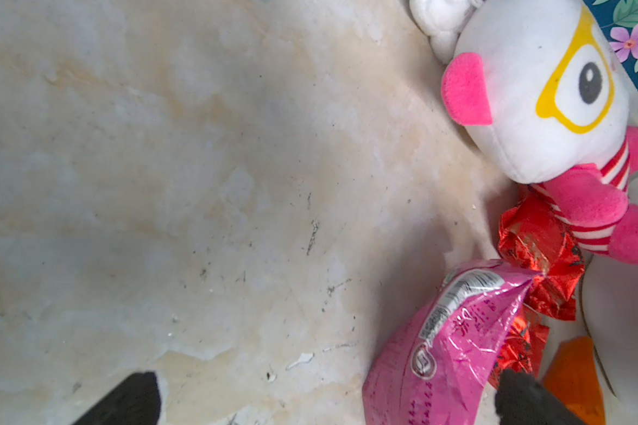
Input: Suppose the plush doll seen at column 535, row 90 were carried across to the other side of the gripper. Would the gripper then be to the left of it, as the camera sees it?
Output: No
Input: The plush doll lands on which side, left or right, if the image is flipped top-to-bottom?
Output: Right
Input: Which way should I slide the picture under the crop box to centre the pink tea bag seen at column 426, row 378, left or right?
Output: Left
